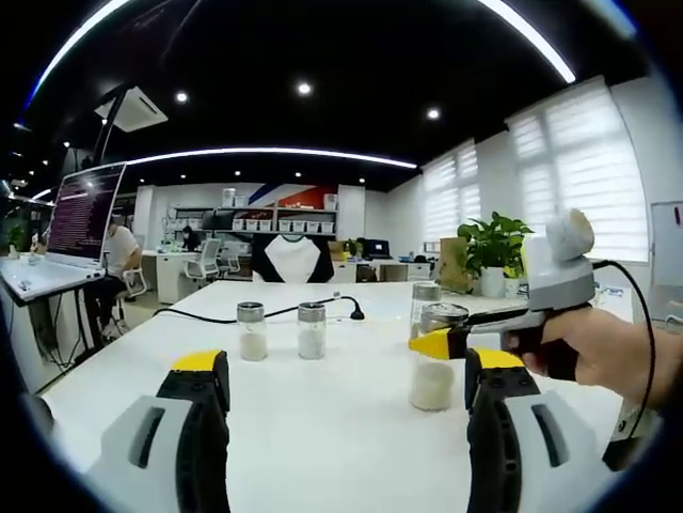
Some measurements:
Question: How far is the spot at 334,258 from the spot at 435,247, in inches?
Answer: approx 75.1 in

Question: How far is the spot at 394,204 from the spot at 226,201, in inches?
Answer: approx 157.9 in

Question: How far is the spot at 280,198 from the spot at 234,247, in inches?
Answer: approx 68.5 in

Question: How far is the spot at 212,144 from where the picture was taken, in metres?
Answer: Roughly 3.278 m from the viewpoint.

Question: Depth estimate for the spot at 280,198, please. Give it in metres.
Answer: Its depth is about 5.091 m.

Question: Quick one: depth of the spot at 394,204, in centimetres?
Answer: Estimated at 540.7 cm.

